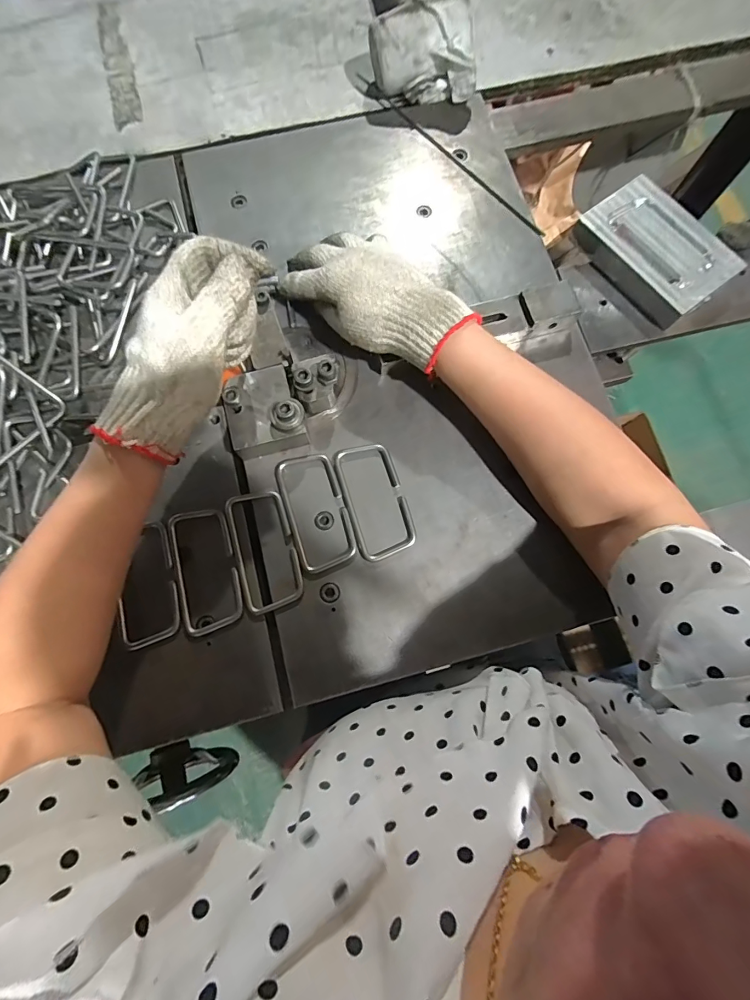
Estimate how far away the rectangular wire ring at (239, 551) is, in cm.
36.9
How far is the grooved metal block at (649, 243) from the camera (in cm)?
42.2
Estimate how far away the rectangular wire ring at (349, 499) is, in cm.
37.9
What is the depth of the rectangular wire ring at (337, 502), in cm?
37.7
